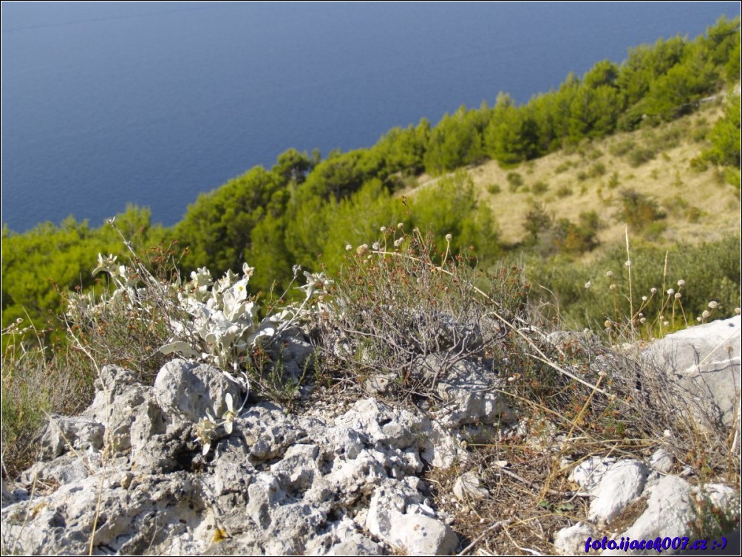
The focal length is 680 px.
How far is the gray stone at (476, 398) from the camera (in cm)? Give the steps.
Opposite edges: (437, 414), (515, 414)
Actual span ≈ 32.2 cm
Span in pixels = 515 - 437 = 78 px
Depth = focal length · actual span / span in pixels = 680 · 32.2 / 78 = 280.7 cm
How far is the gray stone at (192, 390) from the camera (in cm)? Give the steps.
Opposite edges: (153, 391), (240, 391)
Actual span ≈ 33.4 cm
Span in pixels = 240 - 153 = 87 px
Depth = focal length · actual span / span in pixels = 680 · 33.4 / 87 = 261.1 cm
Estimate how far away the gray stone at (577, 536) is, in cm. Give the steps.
Opposite edges: (555, 534), (593, 534)
Actual span ≈ 12.7 cm
Span in pixels = 593 - 555 = 38 px
Depth = focal length · actual span / span in pixels = 680 · 12.7 / 38 = 227.3 cm
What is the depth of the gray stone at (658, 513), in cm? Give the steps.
Opposite edges: (677, 476), (615, 555)
Actual span ≈ 31.9 cm
Span in pixels = √((677 - 615)² + (555 - 476)²) = 100 px
Depth = focal length · actual span / span in pixels = 680 · 31.9 / 100 = 216.9 cm
